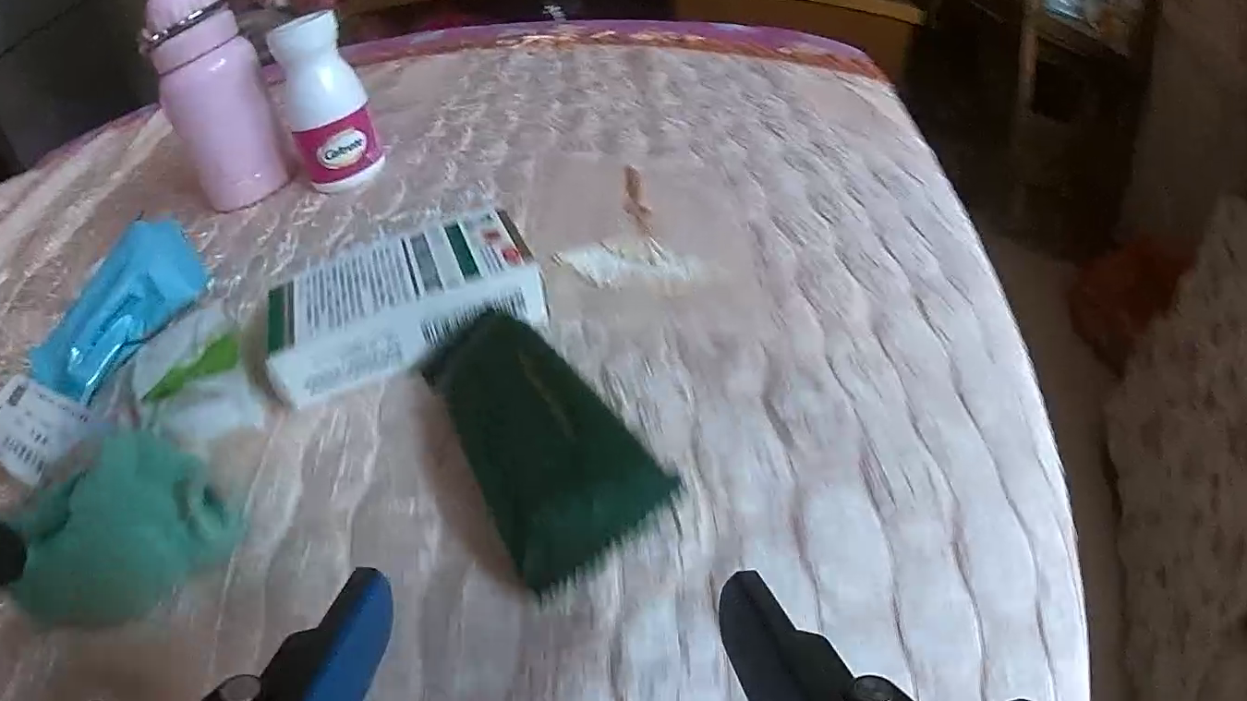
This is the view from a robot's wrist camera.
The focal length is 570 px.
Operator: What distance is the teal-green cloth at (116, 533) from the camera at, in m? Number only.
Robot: 0.13
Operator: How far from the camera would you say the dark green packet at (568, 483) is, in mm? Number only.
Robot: 152
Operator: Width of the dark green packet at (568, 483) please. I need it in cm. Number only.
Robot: 4
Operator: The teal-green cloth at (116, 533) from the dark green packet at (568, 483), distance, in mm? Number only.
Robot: 138
